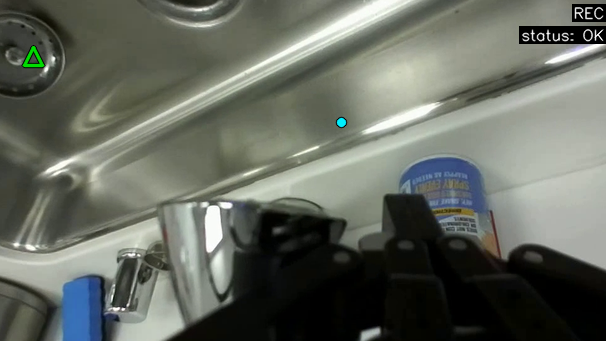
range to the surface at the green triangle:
0.454 m
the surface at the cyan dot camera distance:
0.395 m
